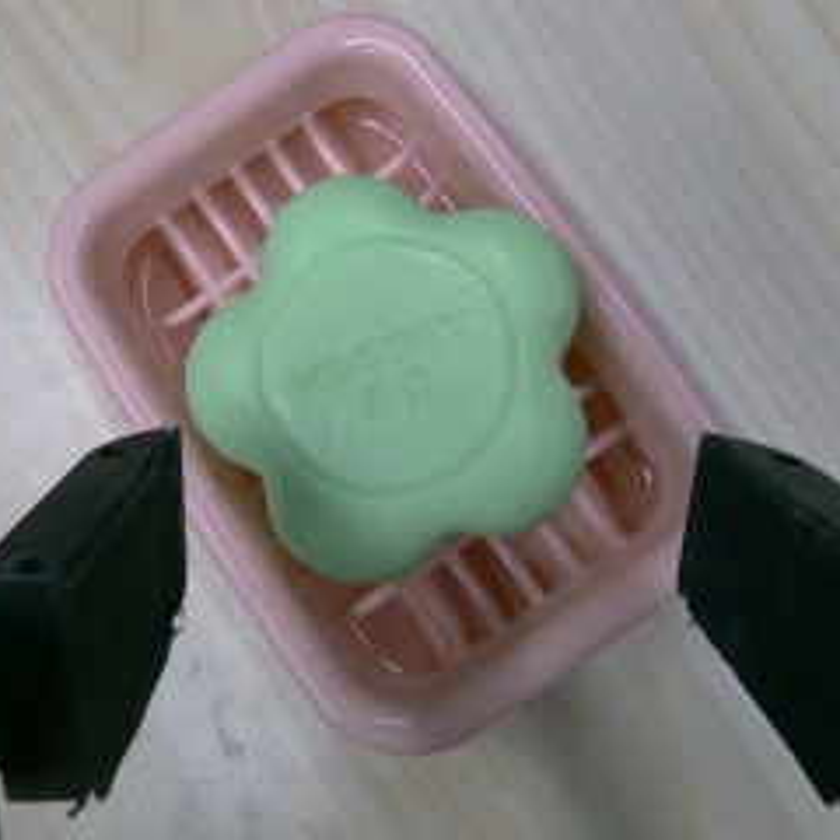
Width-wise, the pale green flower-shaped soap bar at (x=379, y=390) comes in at 5.9 centimetres.
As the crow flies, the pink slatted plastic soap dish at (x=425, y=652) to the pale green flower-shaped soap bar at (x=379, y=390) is 5.8 centimetres.
